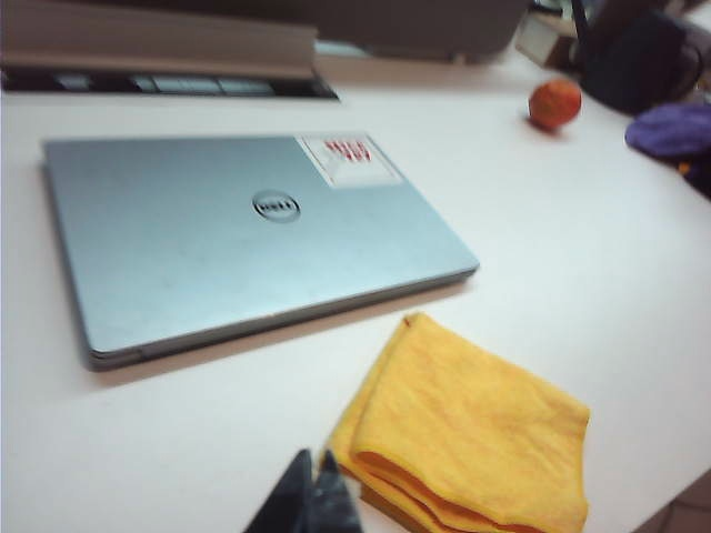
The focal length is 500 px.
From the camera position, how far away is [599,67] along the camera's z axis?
1003mm

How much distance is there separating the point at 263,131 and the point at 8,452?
0.391 m

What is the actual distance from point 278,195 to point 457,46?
0.582 metres

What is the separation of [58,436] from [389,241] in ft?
0.920

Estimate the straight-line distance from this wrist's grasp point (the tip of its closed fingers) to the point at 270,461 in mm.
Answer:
222

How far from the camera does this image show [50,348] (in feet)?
1.008

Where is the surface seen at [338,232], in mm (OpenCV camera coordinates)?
(-23, -31, 436)

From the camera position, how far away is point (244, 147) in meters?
0.488

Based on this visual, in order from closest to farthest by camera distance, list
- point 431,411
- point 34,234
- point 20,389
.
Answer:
1. point 20,389
2. point 431,411
3. point 34,234

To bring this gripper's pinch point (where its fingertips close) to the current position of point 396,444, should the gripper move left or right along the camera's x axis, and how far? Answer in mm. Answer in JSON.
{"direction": "right", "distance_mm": 28}

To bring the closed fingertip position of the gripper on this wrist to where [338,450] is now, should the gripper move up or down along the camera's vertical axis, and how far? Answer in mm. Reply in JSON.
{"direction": "down", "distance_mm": 69}

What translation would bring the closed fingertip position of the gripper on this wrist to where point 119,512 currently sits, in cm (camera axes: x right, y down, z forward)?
(-11.5, 8.6, 16.2)

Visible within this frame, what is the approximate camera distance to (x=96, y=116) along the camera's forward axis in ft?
1.601

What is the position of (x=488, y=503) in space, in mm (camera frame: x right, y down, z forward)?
(72, 137, 294)

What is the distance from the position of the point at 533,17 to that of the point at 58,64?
92.3cm

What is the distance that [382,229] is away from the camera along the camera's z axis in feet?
1.500

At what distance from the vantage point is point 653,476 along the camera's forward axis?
375 millimetres

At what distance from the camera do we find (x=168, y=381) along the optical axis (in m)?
0.314

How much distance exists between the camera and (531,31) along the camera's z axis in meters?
1.079

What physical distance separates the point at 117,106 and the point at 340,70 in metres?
0.335

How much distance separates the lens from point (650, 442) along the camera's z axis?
15.66 inches

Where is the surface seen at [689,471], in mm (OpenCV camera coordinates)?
(250, 157, 390)

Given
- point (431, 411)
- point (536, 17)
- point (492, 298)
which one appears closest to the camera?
point (431, 411)

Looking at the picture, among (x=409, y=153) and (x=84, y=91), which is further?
(x=409, y=153)

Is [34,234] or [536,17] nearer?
[34,234]

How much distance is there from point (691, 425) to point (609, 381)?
0.247ft
